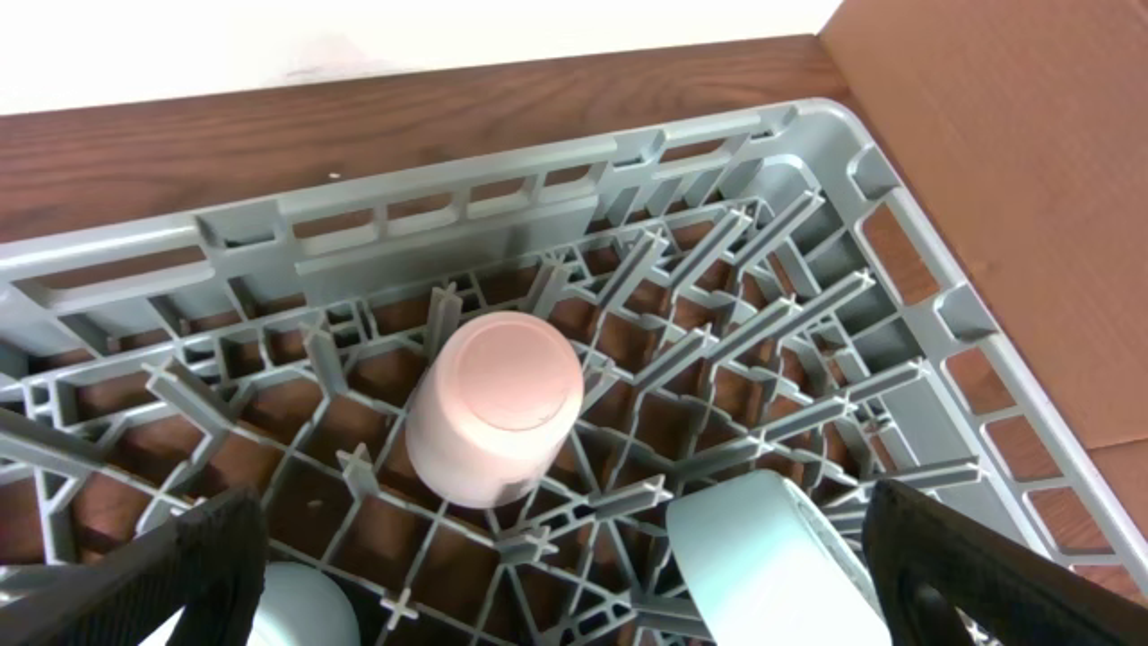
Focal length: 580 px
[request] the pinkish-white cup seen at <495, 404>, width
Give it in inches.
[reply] The pinkish-white cup seen at <495, 404>: about 2.2in.
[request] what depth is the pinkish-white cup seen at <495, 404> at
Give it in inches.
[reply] Looks like 8.4in.
